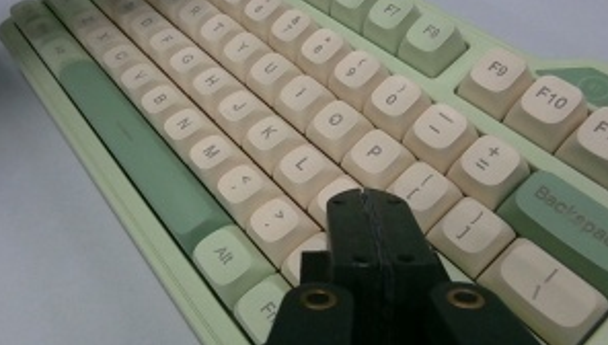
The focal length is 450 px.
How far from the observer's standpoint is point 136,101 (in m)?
0.184

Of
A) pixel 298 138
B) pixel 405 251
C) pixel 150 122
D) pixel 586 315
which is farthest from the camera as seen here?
pixel 150 122

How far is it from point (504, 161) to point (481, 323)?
0.079 metres

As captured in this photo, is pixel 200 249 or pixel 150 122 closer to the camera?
pixel 200 249

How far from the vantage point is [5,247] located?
190 millimetres

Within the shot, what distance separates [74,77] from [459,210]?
171 millimetres

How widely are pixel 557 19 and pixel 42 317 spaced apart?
0.248 meters

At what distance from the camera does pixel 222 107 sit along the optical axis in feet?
0.548

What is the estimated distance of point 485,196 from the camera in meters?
0.125

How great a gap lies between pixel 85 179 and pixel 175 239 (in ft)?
0.259

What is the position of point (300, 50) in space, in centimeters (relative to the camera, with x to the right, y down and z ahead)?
(-0.1, -4.6, 17.2)

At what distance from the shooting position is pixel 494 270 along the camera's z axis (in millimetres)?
113

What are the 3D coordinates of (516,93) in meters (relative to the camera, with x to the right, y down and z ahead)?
(0.066, -0.025, 0.137)

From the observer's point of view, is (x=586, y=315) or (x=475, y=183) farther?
(x=475, y=183)

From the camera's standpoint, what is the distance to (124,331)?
15.8 centimetres

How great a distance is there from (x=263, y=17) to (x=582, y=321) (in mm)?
154

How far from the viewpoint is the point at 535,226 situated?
0.378 feet

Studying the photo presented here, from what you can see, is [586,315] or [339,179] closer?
[586,315]

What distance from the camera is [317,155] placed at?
14.7 centimetres

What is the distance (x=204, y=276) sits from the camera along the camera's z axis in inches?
5.33

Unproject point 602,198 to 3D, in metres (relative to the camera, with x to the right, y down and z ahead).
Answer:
(0.083, 0.007, 0.119)

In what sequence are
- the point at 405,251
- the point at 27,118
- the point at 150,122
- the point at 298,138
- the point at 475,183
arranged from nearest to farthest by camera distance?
the point at 405,251 < the point at 475,183 < the point at 298,138 < the point at 150,122 < the point at 27,118

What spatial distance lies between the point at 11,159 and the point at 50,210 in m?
0.045
